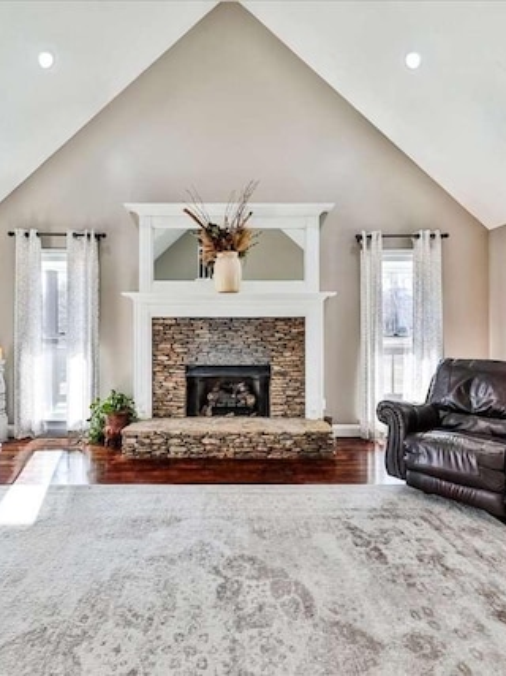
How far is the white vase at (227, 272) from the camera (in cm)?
416.0
